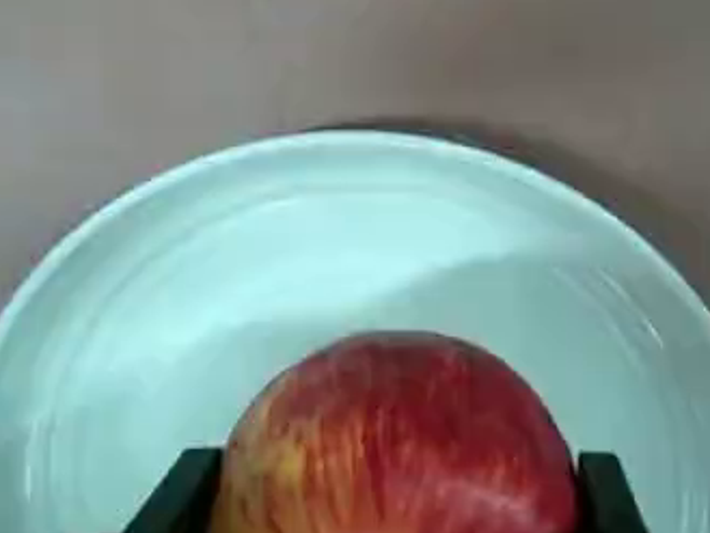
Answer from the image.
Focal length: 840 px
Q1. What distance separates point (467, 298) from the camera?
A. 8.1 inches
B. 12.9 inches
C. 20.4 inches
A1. A.

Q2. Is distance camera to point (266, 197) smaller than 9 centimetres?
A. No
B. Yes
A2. A.

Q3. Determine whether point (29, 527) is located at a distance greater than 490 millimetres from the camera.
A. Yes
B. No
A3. B.

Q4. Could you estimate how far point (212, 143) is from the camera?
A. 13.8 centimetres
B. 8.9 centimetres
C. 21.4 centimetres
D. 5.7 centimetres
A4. C.

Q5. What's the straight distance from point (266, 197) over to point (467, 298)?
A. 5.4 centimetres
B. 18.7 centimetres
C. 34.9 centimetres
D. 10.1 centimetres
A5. A.

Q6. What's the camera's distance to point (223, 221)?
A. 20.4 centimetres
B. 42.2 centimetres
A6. A.

